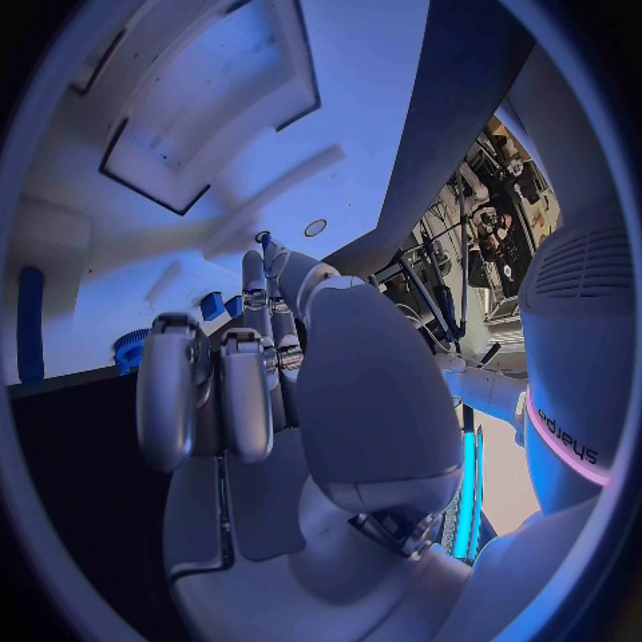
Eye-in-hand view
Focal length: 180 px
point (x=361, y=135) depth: 8.7 centimeters
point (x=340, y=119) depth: 7.2 centimeters
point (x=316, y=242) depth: 18.9 centimeters
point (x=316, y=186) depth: 11.0 centimeters
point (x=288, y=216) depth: 12.3 centimeters
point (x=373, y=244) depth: 31.6 centimeters
